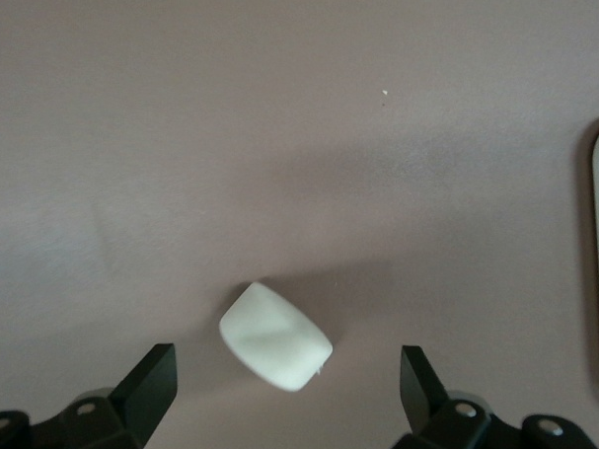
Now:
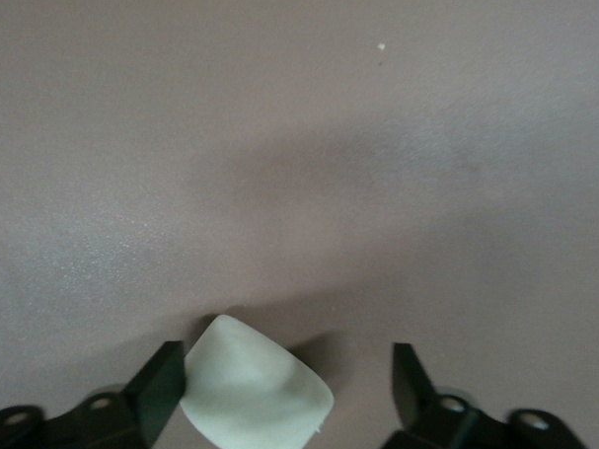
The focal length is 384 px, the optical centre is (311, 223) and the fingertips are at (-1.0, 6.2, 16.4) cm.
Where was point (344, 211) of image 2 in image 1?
[349, 212]
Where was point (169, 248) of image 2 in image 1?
[218, 231]
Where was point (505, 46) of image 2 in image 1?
[477, 97]
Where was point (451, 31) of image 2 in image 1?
[437, 83]
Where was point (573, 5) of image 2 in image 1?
[529, 70]
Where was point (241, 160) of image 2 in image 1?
[275, 170]
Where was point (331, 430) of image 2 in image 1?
[328, 374]
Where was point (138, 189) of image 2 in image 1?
[199, 186]
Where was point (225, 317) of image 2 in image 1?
[258, 283]
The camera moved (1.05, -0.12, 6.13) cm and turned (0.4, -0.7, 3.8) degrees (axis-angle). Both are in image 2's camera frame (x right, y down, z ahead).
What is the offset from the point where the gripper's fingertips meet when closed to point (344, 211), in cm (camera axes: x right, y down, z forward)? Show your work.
Same point in image 1: (349, 212)
Lens distortion: small
With the camera's turn undone = (349, 212) rotated by (-0.4, 0.7, -3.8) degrees = (353, 212)
Parallax in x = 353 - 344 = 9 px, too small to triangulate
Depth: about 17.9 cm
Right of the camera = (x - centre x) * depth / focal length = (344 - 311) * 17.9 / 384 = 1.5 cm
Down from the camera = (y - centre y) * depth / focal length = (211 - 223) * 17.9 / 384 = -0.6 cm
From the fingertips = (right, down, depth) - fingertips = (1.5, -0.6, 17.9) - (-1.0, 6.2, 16.4) = (2.5, -6.8, 1.5) cm
Between the fingers? no
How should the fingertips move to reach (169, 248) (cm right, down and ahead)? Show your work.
Same point in image 1: (218, 231)
Lens distortion: small
With the camera's turn undone = (218, 231) rotated by (-0.4, 0.7, -3.8) degrees = (224, 240)
Parallax in x = 224 - 169 = 55 px
Pixels from centre = 224 - 311 = -87 px
Depth = (focal length * move right - pixels from centre * move ahead) / parallax = (384 * 1.05 - (-87) * 6.13) / 55 = (403.2 - (-533.31)) / 55 = 936.51 / 55 = 17.0 cm
Right of the camera = (x - centre x) * depth / focal length = (169 - 311) * 17.0 / 384 = -6.3 cm
Down from the camera = (y - centre y) * depth / focal length = (248 - 223) * 17.0 / 384 = 1.1 cm
From the fingertips = (right, down, depth) - fingertips = (-6.3, 1.1, 17.0) - (-1.0, 6.2, 16.4) = (-5.3, -5.1, 0.6) cm
Between the fingers? no
